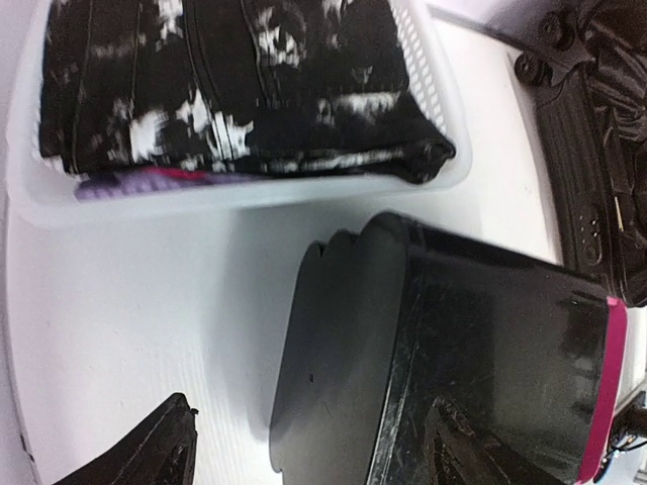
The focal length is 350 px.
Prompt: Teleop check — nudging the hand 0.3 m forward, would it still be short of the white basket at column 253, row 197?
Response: no

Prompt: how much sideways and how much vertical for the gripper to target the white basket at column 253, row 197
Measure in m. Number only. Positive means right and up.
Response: -0.036, 0.021

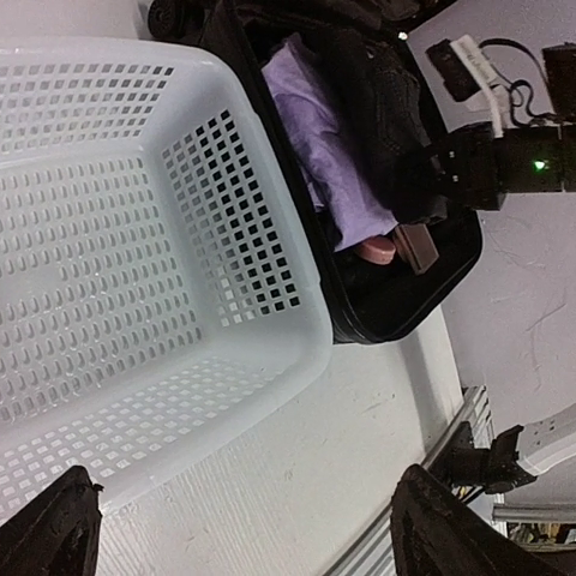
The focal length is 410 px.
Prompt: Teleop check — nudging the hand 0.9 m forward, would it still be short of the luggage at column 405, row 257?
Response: no

